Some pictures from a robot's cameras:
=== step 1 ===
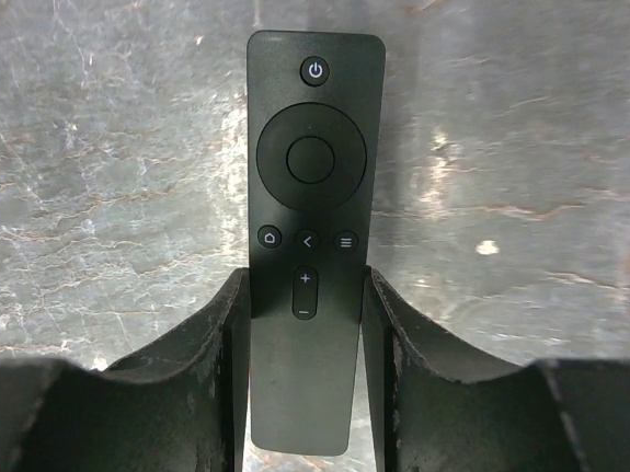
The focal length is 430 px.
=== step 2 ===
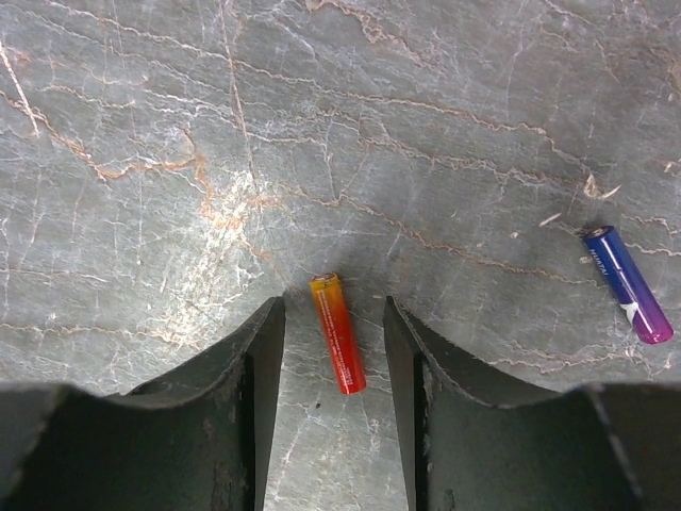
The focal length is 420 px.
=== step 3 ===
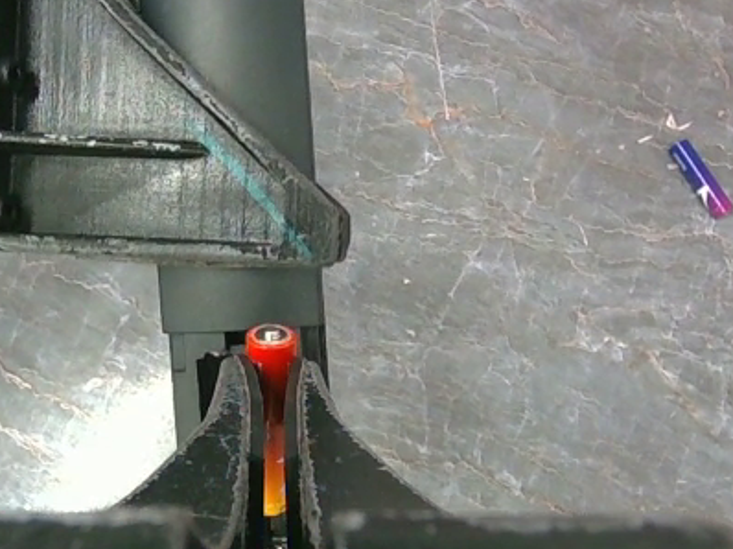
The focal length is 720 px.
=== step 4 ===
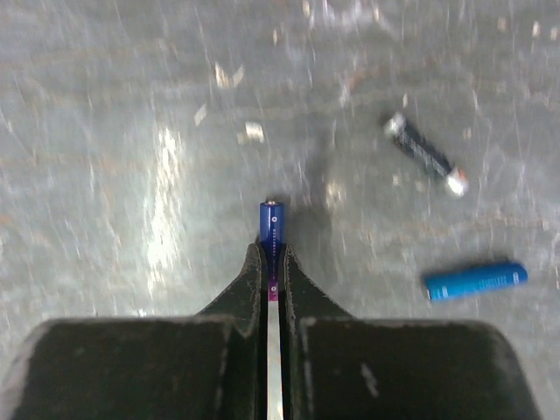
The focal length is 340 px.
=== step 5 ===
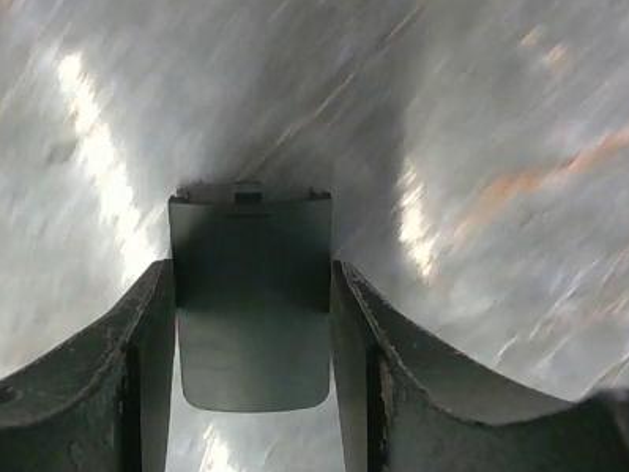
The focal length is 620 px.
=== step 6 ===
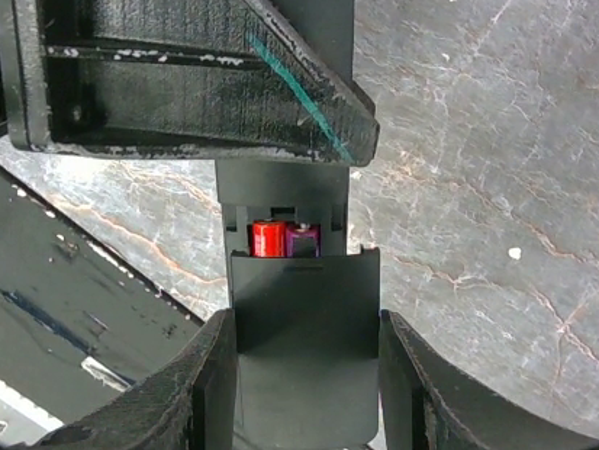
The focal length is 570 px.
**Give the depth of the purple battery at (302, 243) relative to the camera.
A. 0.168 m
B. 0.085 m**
A. 0.168 m

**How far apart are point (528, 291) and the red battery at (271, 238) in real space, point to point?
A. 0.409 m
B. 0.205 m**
B. 0.205 m

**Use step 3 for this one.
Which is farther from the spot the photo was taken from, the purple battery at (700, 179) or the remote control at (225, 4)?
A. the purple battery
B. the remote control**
A. the purple battery

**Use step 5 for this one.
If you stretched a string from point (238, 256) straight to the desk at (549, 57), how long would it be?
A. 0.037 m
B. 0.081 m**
B. 0.081 m

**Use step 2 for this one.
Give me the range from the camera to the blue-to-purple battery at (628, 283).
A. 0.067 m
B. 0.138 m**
B. 0.138 m

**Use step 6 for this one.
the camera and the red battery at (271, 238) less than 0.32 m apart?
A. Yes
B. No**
A. Yes

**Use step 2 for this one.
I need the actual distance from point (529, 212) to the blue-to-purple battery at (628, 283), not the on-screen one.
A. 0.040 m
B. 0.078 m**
A. 0.040 m

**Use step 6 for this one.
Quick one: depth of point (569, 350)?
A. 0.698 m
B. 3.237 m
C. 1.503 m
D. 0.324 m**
D. 0.324 m

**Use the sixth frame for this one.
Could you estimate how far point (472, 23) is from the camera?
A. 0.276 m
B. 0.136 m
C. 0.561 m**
A. 0.276 m

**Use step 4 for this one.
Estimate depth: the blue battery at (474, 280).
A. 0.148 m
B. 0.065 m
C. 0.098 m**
A. 0.148 m

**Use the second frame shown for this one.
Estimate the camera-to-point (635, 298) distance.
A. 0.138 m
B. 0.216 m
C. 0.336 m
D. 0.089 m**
A. 0.138 m

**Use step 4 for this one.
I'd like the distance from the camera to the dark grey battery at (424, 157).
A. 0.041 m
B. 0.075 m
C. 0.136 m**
C. 0.136 m

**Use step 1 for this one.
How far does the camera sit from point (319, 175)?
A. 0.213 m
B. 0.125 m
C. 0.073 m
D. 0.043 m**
B. 0.125 m

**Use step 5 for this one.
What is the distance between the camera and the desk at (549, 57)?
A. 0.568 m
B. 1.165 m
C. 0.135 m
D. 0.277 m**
C. 0.135 m

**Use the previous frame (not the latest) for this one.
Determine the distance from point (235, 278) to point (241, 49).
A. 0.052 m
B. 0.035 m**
A. 0.052 m

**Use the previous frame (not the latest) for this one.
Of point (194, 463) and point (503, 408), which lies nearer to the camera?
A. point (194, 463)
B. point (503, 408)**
B. point (503, 408)

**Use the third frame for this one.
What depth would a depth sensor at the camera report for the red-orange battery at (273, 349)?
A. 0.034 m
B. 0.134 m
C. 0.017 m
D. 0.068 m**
B. 0.134 m

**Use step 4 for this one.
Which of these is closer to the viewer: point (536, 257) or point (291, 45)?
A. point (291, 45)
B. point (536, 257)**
A. point (291, 45)

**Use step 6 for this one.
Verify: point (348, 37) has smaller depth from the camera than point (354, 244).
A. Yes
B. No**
A. Yes

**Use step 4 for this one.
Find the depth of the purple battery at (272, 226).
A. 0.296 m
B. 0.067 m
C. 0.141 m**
C. 0.141 m

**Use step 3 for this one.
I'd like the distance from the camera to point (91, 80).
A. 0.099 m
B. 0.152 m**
B. 0.152 m

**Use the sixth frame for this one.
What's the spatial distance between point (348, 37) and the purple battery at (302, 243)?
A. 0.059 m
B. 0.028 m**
A. 0.059 m

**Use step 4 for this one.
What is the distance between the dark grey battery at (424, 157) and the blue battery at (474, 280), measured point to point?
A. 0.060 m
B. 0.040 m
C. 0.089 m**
A. 0.060 m

